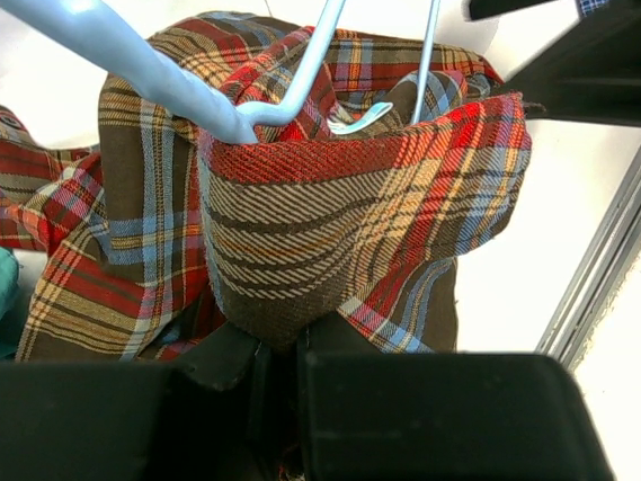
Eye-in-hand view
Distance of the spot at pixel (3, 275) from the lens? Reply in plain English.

The spot at pixel (3, 275) has a depth from the camera of 9.2 inches.

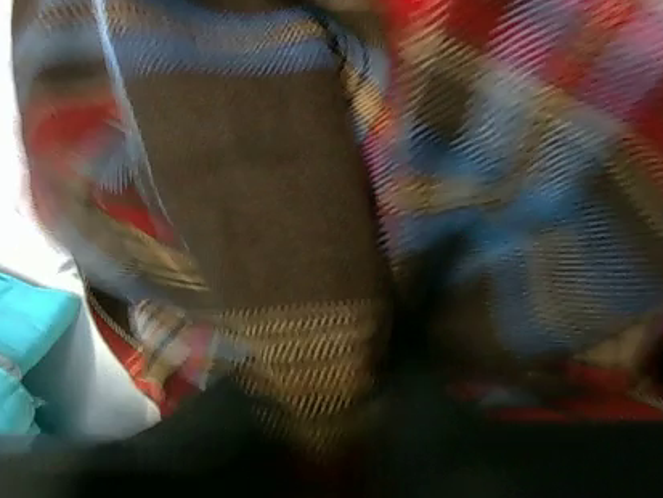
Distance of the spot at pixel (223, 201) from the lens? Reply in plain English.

The spot at pixel (223, 201) has a depth from the camera of 3.7 inches.

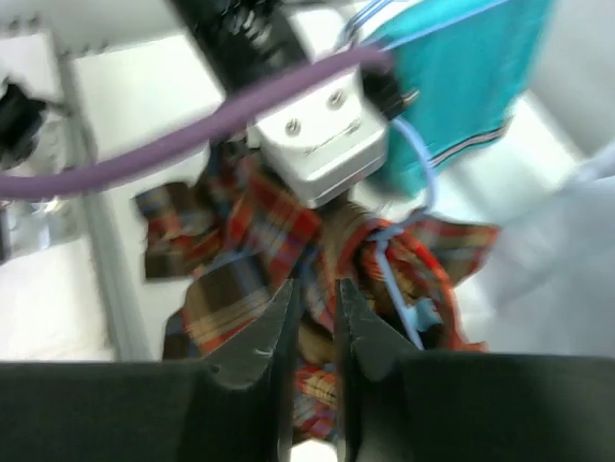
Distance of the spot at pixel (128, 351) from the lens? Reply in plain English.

The spot at pixel (128, 351) has a depth from the camera of 18.6 inches.

